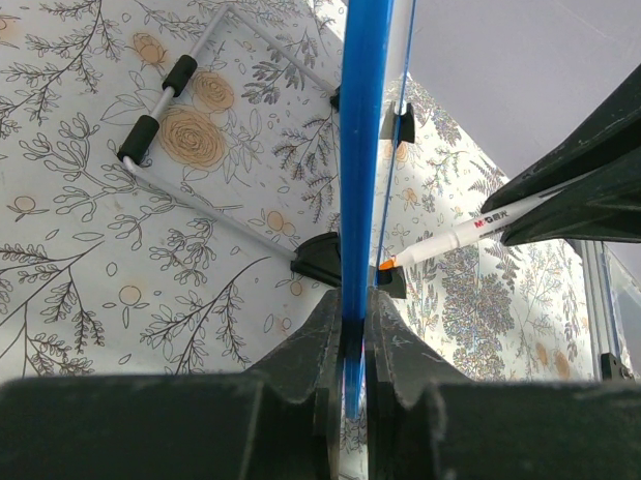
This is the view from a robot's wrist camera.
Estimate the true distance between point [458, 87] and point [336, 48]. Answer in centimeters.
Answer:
19.0
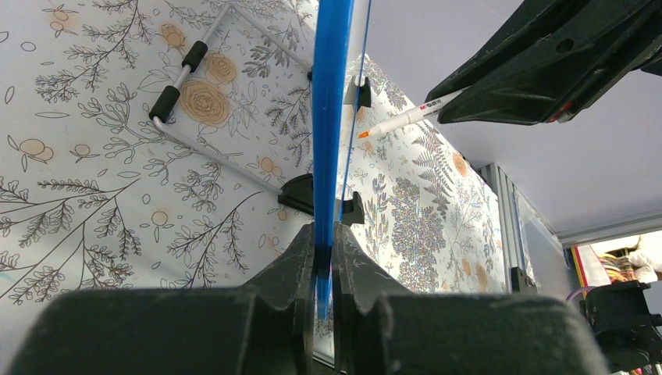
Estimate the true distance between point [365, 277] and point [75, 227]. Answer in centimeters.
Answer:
16.2
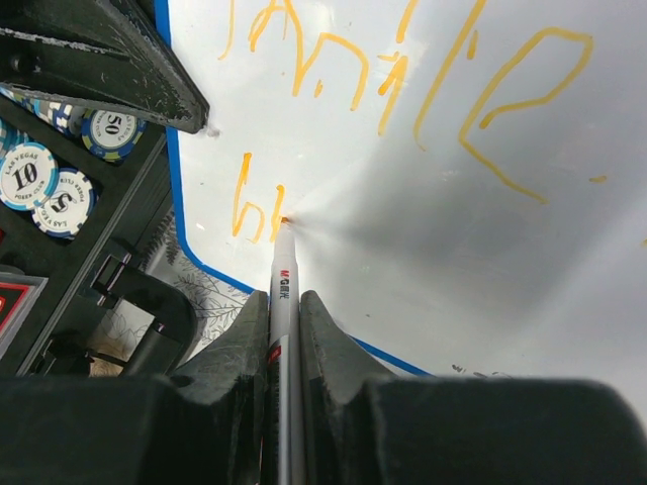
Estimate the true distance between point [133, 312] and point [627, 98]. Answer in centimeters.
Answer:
25.2
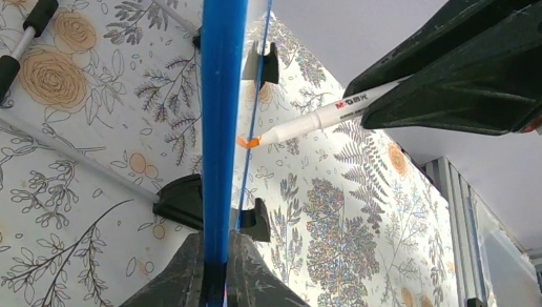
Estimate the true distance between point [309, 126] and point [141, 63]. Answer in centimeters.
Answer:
14.0
